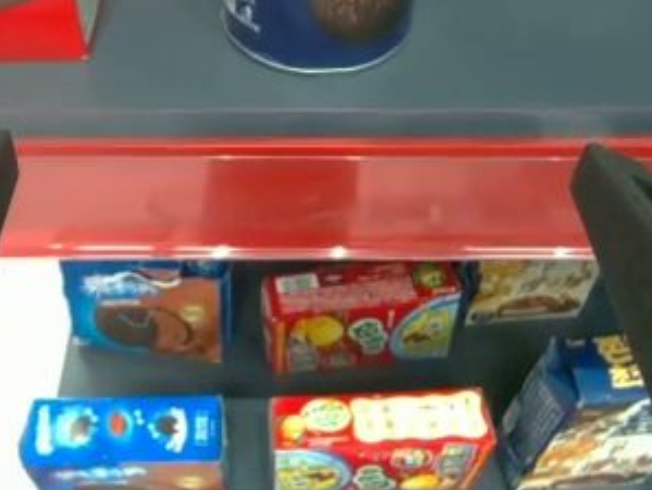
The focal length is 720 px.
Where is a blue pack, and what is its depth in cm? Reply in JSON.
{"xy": [152, 306], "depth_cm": 55.4}
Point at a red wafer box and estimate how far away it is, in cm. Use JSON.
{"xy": [361, 444], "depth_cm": 47.0}
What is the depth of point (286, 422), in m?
0.478
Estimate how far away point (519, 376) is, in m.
0.560
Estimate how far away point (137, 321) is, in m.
0.570
